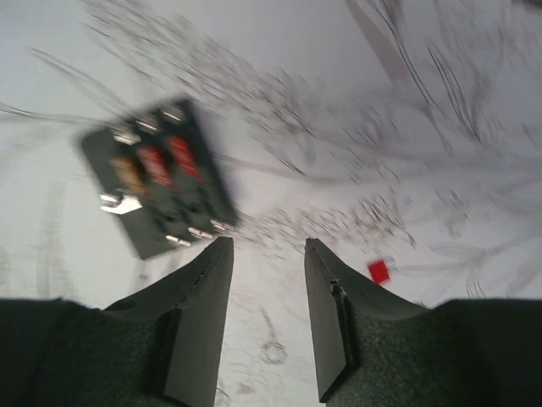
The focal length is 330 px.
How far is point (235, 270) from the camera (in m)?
0.230
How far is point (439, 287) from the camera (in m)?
0.248
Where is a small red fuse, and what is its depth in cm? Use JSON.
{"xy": [378, 270], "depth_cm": 23.9}
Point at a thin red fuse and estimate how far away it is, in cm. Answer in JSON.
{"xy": [179, 147], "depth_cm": 17.3}
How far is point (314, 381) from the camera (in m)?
0.271
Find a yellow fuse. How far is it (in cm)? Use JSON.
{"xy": [124, 167], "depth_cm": 17.3}
